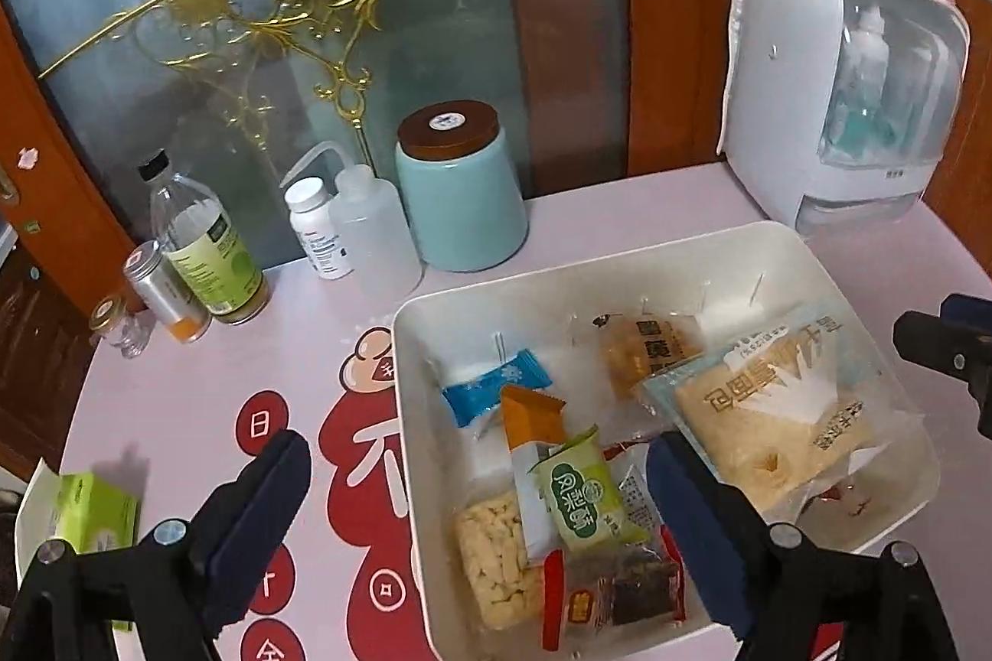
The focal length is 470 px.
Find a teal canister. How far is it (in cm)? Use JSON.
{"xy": [461, 190], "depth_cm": 37.6}
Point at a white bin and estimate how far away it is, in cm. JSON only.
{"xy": [641, 258], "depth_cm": 32.0}
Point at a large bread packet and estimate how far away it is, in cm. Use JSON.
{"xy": [768, 418], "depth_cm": 22.0}
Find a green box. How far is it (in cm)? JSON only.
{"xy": [90, 516], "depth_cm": 26.1}
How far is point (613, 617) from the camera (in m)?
0.21
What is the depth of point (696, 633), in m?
0.16
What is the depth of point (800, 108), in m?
0.30
